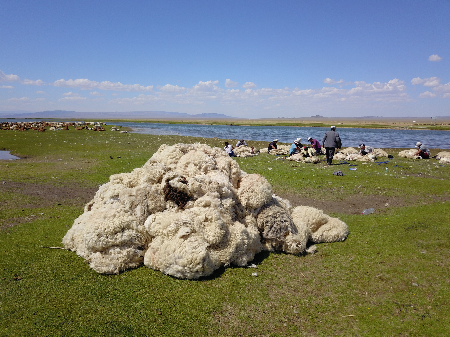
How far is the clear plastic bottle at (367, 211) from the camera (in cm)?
771.9
